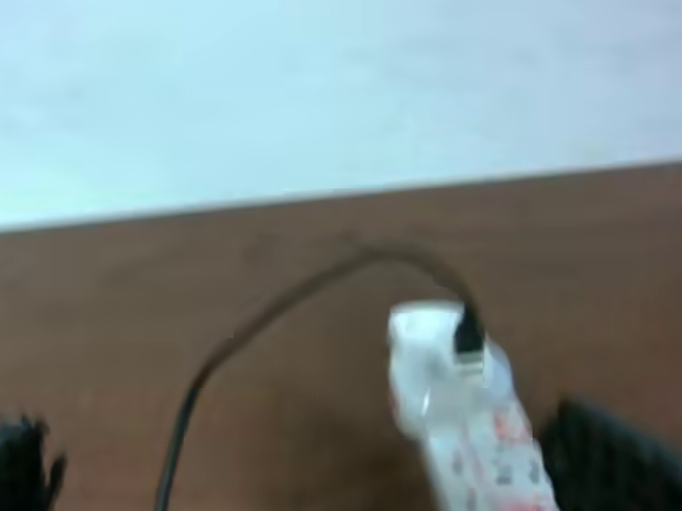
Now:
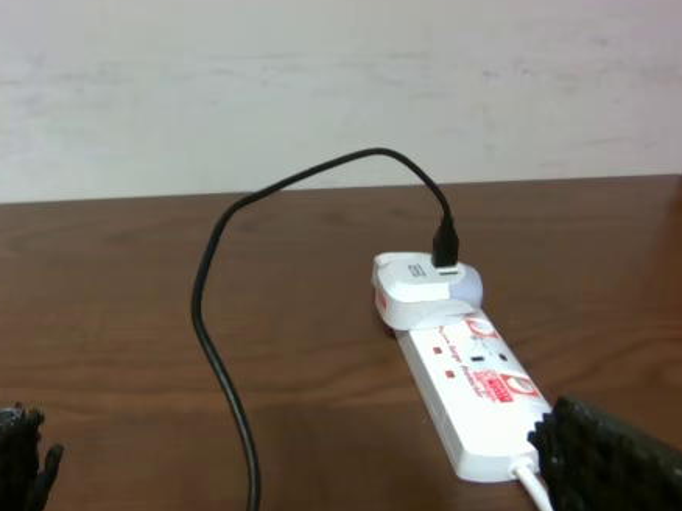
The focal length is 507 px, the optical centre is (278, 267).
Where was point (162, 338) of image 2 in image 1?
[159, 423]
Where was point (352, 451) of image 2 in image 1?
out of view
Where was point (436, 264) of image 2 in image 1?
[458, 352]
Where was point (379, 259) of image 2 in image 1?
[397, 324]
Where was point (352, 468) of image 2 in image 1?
out of view
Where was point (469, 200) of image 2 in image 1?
[503, 205]
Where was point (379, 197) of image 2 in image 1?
[399, 206]
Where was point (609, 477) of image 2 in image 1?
on the gripper
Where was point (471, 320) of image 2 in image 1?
[499, 417]
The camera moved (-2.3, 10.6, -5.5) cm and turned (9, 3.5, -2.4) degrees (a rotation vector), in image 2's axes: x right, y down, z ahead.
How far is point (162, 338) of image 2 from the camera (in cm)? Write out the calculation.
In image 1: (159, 423)
Lens distortion: small
With the camera's turn undone = (159, 423) rotated by (-9, -3.5, 2.4) degrees = (108, 513)
Shift in y = 513 - 338 = 175 px
Pixels from centre = 513 - 267 = 246 px
Depth = (focal length * move down - pixels from centre * move ahead) / shift = (507 * 10.6 - 246 * (-5.5)) / 175 = (5374.2 - (-1353)) / 175 = 6727.2 / 175 = 38.4 cm
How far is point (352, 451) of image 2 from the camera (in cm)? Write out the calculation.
In image 1: out of view, so can't triangulate
Depth by eye: about 29.0 cm
